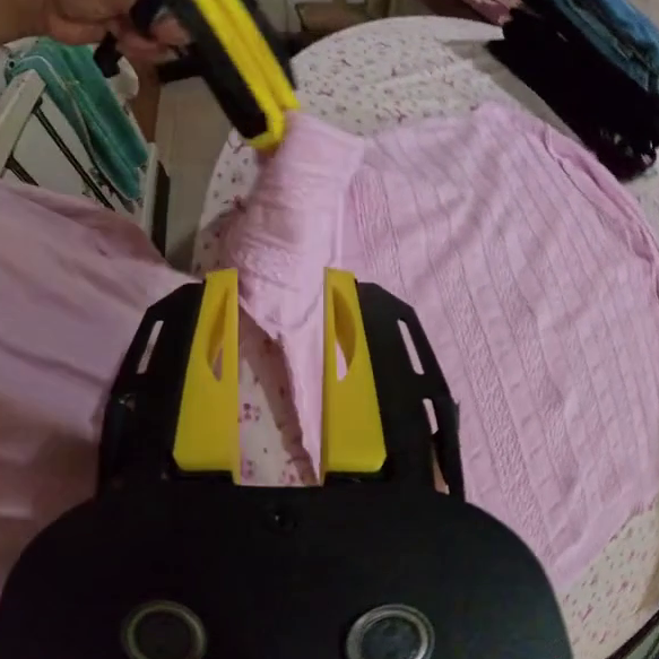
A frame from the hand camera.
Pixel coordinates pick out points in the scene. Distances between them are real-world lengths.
The Euclidean distance from the spot at pixel <140, 522> to the spot at pixel <514, 486> measures 0.33 m.
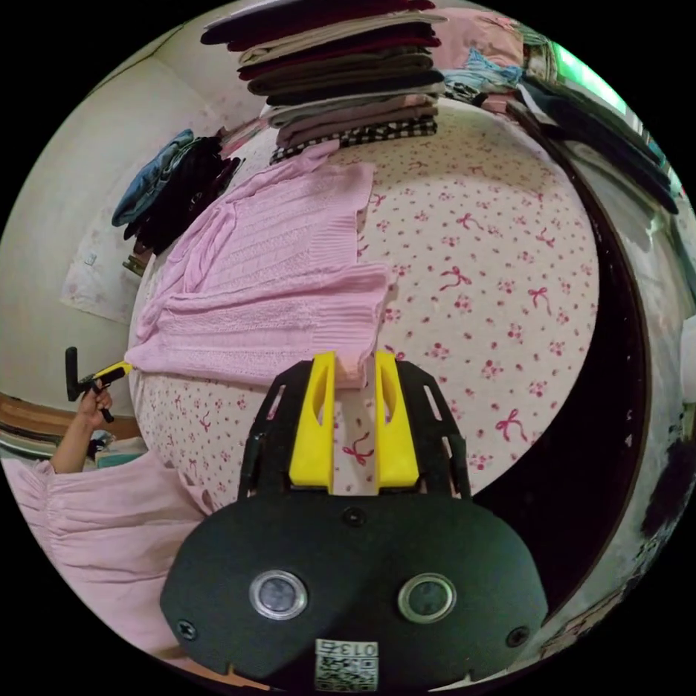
The Euclidean distance from the spot at pixel <328, 274> to the spot at pixel <236, 349> measures 0.15 m.
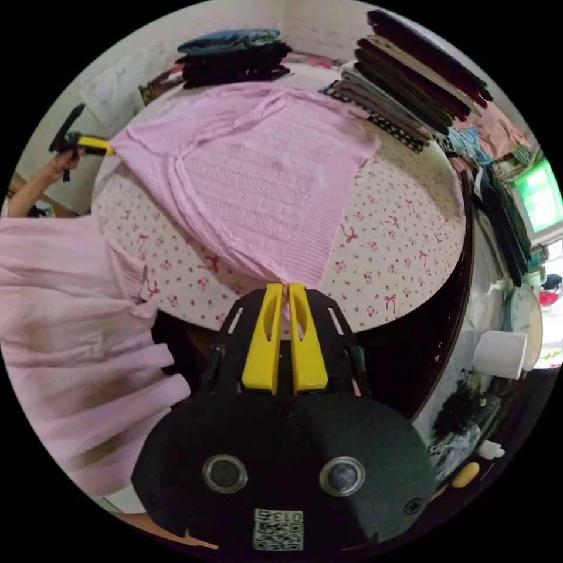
The Euclidean distance from the spot at pixel <191, 269> to the spot at pixel <396, 289> measures 0.33 m.
